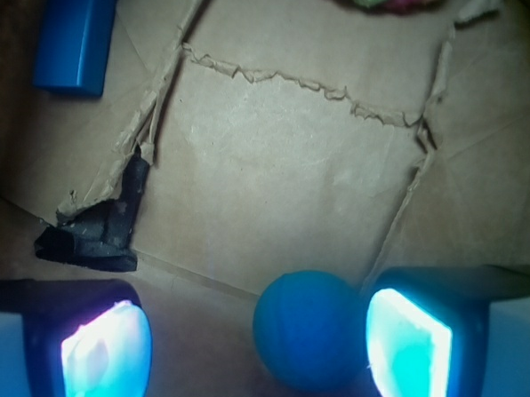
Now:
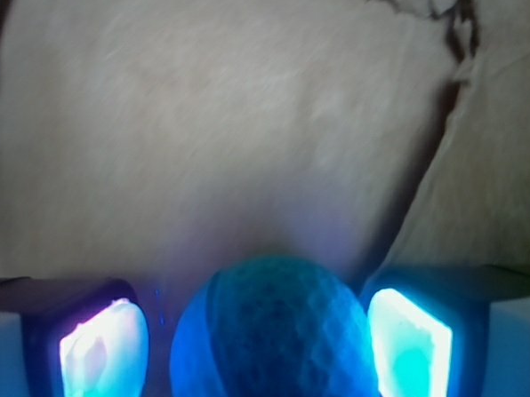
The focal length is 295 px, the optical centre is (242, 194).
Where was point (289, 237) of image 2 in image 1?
[319, 253]
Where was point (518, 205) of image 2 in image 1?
[476, 240]
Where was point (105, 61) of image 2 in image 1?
[220, 152]
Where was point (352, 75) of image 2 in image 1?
[356, 161]
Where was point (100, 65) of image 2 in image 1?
[217, 154]
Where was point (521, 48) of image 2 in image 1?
[473, 137]
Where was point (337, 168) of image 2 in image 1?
[348, 213]
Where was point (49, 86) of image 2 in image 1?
[189, 164]
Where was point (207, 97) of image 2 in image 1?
[274, 172]
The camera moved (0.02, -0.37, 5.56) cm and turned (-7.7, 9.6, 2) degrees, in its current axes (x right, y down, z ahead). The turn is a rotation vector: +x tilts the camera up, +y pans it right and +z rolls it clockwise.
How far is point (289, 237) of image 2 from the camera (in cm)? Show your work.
Match in image 1: (319, 253)
Lens distortion: small
Corrected for the turn = (319, 253) rotated by (7.7, -9.6, -2) degrees = (268, 210)
Disparity in y = 210 − 237 = -27 px
Pixels from centre = 210 − 194 = 16 px
Depth = (focal length × move down − pixels from centre × move ahead) ÷ disparity = (295 × (-0.37) − 16 × 5.56) ÷ (-27) = (-109.15 − 88.96) ÷ (-27) = -198.11 ÷ (-27) = 7.3 cm
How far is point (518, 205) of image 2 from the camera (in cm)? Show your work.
Match in image 1: (476, 240)
Lens distortion: too large to triangulate
Depth ≈ 7.3 cm
